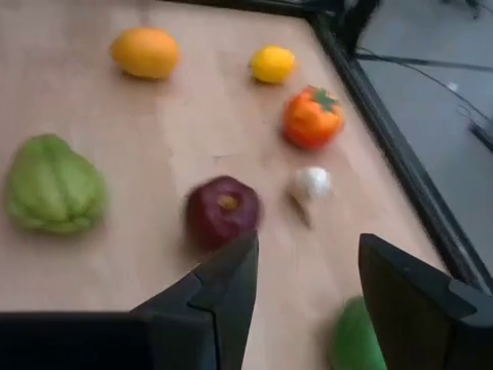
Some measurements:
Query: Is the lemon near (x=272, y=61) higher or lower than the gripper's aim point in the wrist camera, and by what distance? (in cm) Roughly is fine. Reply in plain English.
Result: Should be 6 cm up.
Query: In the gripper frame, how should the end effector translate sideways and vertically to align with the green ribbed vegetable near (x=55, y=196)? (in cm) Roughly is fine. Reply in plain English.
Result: The gripper should go 19 cm left and 4 cm down.
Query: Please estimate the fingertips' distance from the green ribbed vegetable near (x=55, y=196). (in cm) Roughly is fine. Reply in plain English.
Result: It measures 24 cm.
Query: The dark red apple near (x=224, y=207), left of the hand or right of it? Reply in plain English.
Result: Confirmed: left.
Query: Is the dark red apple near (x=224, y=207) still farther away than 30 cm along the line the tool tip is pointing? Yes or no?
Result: No
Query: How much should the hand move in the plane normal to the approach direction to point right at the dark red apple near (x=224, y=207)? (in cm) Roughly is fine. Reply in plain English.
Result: In the gripper's frame, pointing the fingers straight at the dark red apple near (x=224, y=207) calls for a shift of 6 cm left and 6 cm down.
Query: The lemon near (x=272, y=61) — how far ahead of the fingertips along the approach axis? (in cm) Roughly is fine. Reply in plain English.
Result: I'd say 40 cm.
